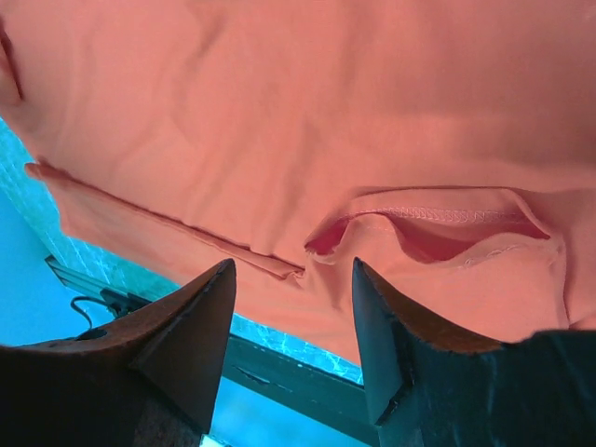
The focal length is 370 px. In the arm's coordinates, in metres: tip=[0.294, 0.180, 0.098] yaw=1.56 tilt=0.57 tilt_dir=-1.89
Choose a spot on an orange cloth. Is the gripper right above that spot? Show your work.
Orange cloth: at (292, 139)
Going straight down, the gripper lands at: (376, 170)
Error right in the image: about -0.054 m
Error up in the image: about 0.005 m
Image right, in the arm's axes = (cos(yaw), sin(yaw)) = (cos(1.56), sin(1.56)) = (0.011, 1.000)
Image up, in the arm's axes = (-sin(yaw), cos(yaw)) = (-1.000, 0.011)
Move = error right * image right + error up * image up = -0.054 * (0.011, 1.000) + 0.005 * (-1.000, 0.011) = (-0.006, -0.054) m
New position = tip + move = (0.294, 0.180) + (-0.006, -0.054) = (0.288, 0.126) m
Distance to move = sqrt((-0.006)^2 + (-0.054)^2) = 0.054 m
Lined up (within 0.02 m)? 0.054 >= 0.02, so no
